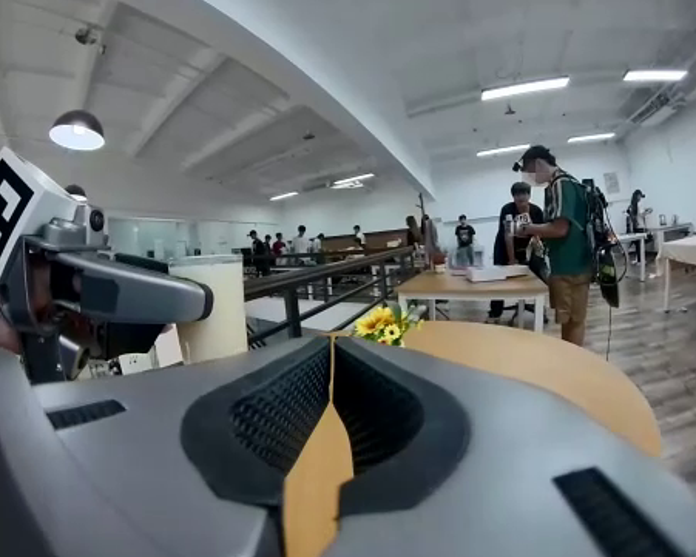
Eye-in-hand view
- Camera-to-spot at pixel (178, 124) range?
a. 16 ft
b. 11 ft
- b
- If I'm looking through this camera, how far away is the spot at pixel (185, 246)?
a. 26 ft
b. 18 ft
- b
- what is distance of the spot at pixel (207, 238) to the camera
a. 30 ft
b. 49 ft
c. 12 ft
d. 19 ft
- d
